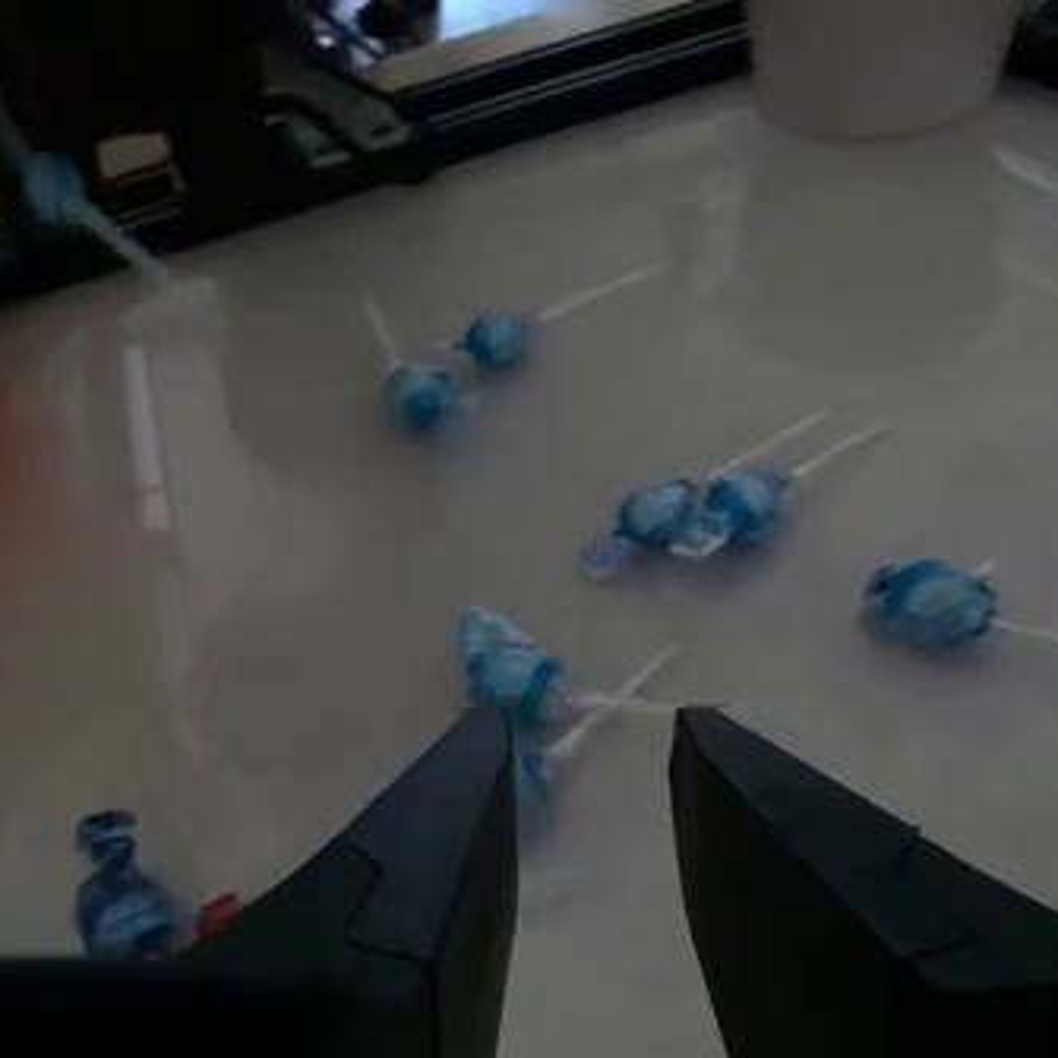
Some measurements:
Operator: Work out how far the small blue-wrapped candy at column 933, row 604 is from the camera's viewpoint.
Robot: 24.9 centimetres
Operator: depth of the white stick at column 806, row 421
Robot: 32.9 centimetres
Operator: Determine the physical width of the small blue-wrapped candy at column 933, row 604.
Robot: 3.0 centimetres
